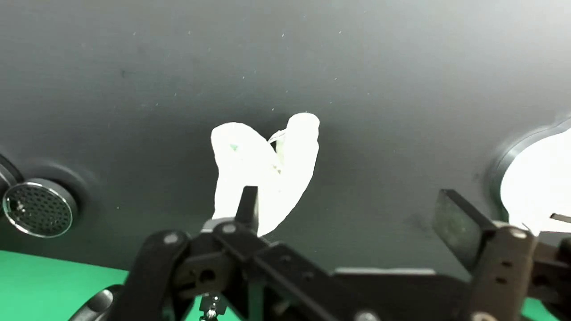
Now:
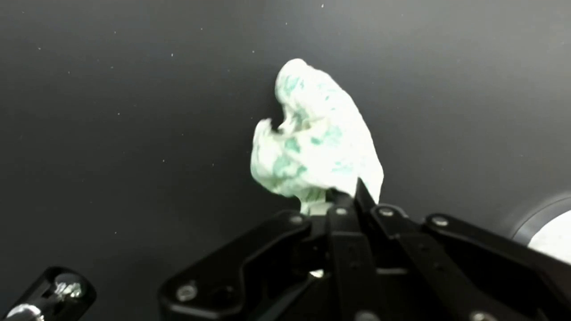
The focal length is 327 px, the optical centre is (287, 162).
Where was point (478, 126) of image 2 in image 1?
[492, 81]
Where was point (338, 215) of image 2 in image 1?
on the gripper
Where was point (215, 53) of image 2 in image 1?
[314, 31]
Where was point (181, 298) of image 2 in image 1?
on the gripper
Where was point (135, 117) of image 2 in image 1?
[255, 78]
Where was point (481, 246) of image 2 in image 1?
on the gripper
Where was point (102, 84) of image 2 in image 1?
[234, 55]
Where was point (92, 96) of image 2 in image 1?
[226, 64]
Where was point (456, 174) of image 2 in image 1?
[472, 115]
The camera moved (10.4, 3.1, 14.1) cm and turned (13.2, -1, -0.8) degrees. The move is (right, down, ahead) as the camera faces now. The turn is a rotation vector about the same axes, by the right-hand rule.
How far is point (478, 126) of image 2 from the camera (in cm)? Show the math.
Same point in image 1: (492, 81)
Lens distortion: small
Corrected for the turn = (492, 81) rotated by (-13.2, 1, 0.8) degrees = (495, 160)
Shift in y = 160 - 126 = 34 px
Pixels from centre = 160 - 162 = -2 px
Depth = (focal length * move down - pixels from centre * move ahead) / shift = (327 * 3.1 - (-2) * 14.1) / 34 = (1013.7 - (-28.2)) / 34 = 1041.9 / 34 = 30.6 cm
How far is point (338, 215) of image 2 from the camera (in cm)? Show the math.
Same point in image 1: it moves with the camera, so can't triangulate
Depth ≈ 12.6 cm
